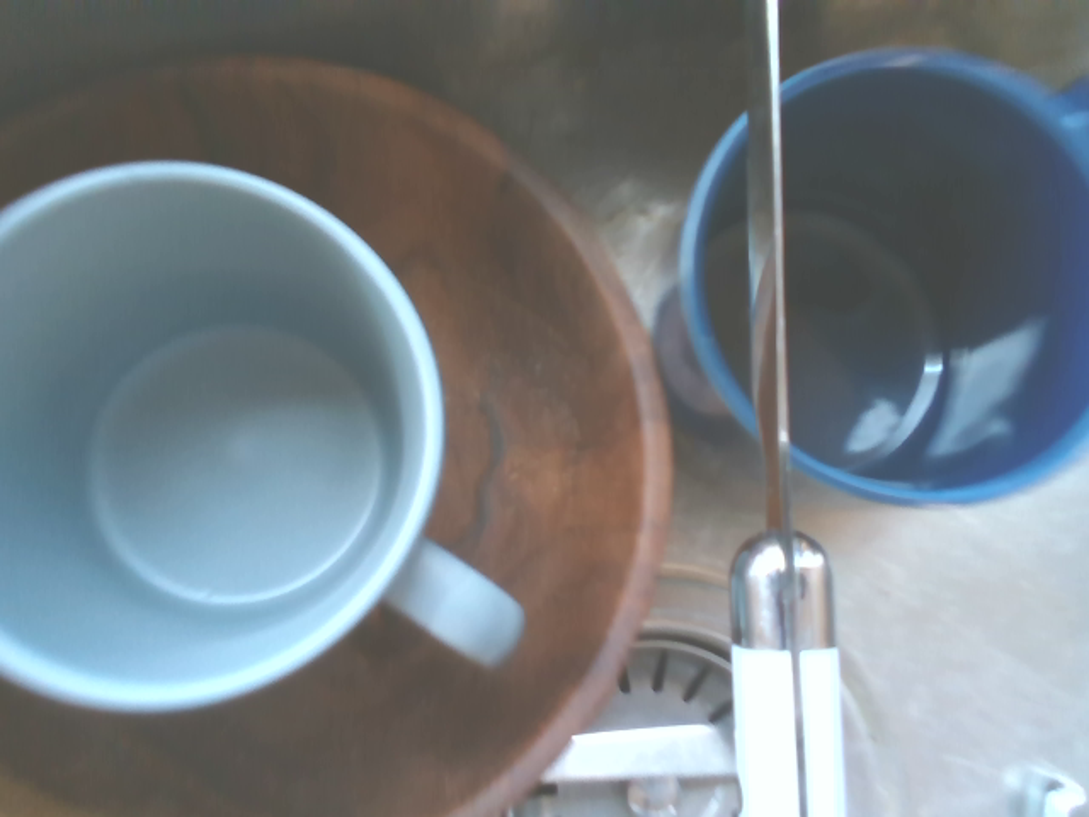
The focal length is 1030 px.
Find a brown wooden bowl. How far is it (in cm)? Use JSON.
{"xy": [547, 392], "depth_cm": 25.8}
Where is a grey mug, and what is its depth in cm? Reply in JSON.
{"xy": [206, 424], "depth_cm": 26.5}
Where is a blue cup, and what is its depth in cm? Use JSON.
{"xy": [883, 288], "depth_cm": 28.9}
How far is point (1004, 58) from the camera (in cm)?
30.9
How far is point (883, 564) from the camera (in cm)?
29.8
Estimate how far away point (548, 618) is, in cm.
24.4
